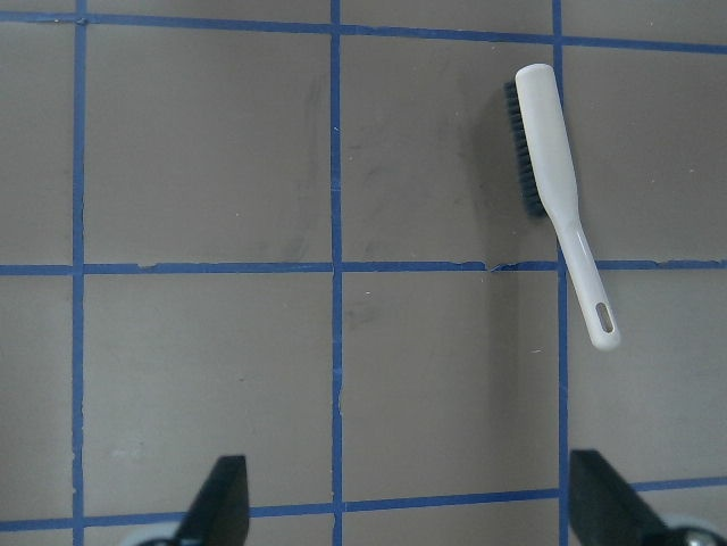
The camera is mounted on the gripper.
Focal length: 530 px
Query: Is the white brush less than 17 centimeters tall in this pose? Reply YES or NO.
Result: YES
